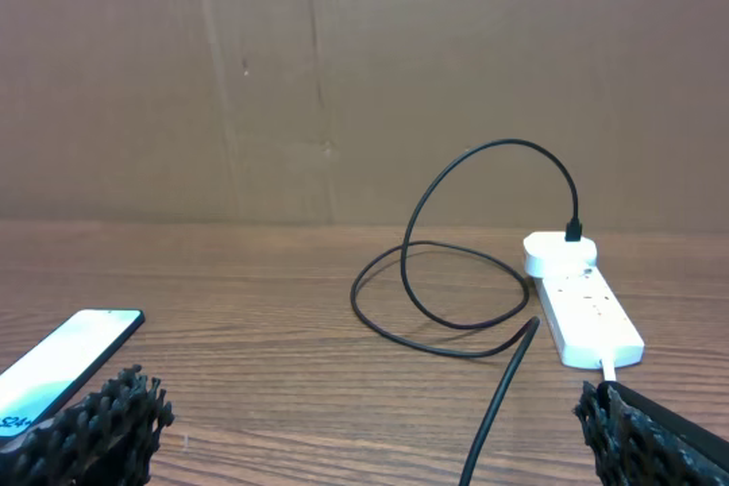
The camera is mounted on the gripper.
Q: Work out how far the gripper fingertips are from the phone.
A: 0.398 m
